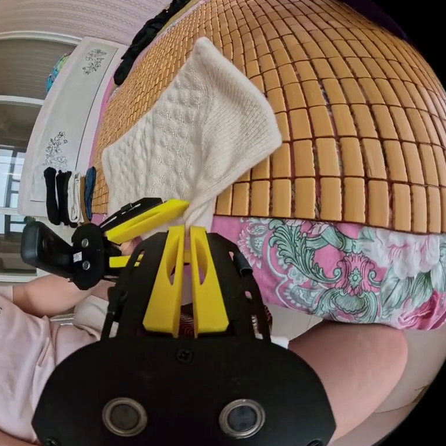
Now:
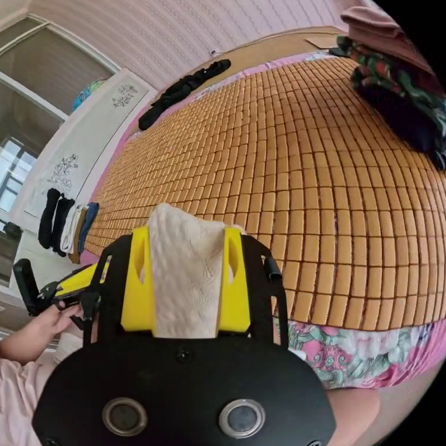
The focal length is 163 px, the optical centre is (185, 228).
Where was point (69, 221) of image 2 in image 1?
[71, 192]
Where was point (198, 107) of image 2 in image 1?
[165, 42]
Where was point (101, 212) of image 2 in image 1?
[99, 174]
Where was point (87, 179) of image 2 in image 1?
[80, 150]
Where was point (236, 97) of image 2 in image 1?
[198, 20]
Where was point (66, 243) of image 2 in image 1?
[75, 214]
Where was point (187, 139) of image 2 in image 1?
[158, 72]
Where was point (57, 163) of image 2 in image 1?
[47, 145]
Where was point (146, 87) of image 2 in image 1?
[114, 46]
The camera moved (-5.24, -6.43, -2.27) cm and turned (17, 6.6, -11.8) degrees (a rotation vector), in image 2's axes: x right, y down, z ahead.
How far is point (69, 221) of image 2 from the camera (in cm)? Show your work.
Same point in image 1: (71, 192)
Lens distortion: too large to triangulate
Estimated depth ≈ 71.1 cm
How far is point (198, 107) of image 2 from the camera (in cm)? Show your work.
Same point in image 1: (165, 42)
Lens distortion: too large to triangulate
Estimated depth ≈ 57.8 cm
